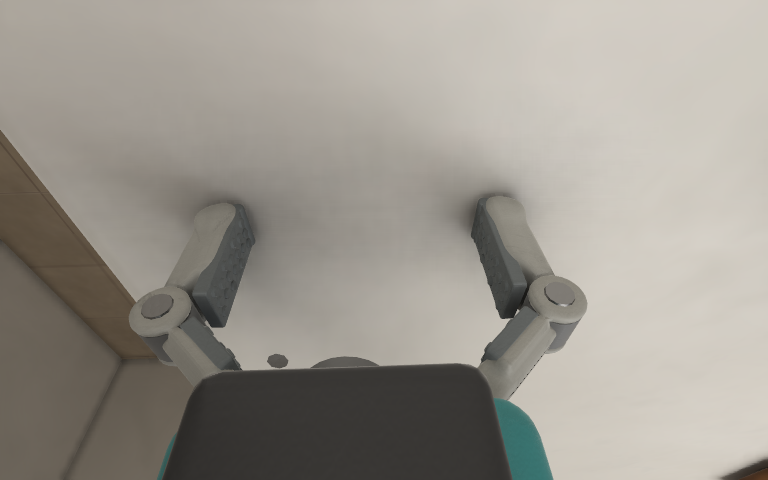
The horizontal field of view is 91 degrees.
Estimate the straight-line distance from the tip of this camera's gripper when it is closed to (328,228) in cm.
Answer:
1.2

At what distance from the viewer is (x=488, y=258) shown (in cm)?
10.6

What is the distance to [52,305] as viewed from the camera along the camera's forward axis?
1.458 meters

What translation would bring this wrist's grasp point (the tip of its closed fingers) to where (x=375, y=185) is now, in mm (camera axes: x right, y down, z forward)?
(4, -9, -9)

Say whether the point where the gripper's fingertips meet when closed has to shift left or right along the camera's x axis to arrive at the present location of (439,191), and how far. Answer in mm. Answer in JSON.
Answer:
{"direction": "right", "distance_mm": 23}

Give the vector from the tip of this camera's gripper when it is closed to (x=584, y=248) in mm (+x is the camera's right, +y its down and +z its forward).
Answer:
(77, 10, 13)

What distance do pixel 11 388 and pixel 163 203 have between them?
175.5 cm

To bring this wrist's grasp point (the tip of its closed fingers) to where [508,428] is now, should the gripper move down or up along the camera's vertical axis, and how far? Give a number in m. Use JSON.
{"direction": "down", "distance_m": 0.035}

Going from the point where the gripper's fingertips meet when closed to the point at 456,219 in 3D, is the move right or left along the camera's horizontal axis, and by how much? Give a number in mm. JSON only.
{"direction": "right", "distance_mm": 30}

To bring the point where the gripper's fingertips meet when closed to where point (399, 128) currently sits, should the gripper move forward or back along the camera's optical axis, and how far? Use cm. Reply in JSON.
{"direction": "back", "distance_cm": 2.2}

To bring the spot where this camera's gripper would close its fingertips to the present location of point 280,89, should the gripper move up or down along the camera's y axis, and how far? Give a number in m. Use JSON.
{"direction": "up", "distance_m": 0.029}

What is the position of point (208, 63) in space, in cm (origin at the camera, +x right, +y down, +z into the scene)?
(-4.0, -4.0, 8.5)

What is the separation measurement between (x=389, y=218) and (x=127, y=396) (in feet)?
6.882

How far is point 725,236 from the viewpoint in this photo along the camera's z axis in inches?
5.16

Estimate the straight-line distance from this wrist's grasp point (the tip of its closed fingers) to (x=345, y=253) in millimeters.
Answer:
17

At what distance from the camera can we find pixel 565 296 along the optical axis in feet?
0.284

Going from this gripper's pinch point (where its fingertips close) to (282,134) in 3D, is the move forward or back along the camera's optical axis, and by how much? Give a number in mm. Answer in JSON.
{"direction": "back", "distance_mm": 21}

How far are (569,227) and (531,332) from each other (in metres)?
0.058

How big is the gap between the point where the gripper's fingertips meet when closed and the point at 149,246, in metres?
0.072

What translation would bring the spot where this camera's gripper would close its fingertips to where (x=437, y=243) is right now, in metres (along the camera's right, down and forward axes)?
(0.025, 0.008, 0.009)
